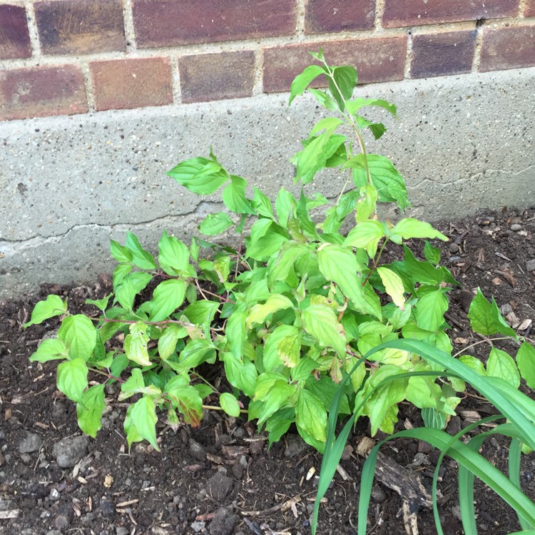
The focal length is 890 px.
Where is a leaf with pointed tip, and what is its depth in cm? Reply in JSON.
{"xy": [47, 309], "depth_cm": 117.6}
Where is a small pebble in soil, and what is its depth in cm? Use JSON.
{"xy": [70, 451], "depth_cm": 126.2}
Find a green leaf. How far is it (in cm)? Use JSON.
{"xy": [343, 273], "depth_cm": 97.2}
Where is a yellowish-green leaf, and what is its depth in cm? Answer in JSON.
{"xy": [393, 286], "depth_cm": 106.2}
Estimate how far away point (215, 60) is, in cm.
141.6
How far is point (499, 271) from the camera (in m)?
1.550
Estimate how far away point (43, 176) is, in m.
1.434
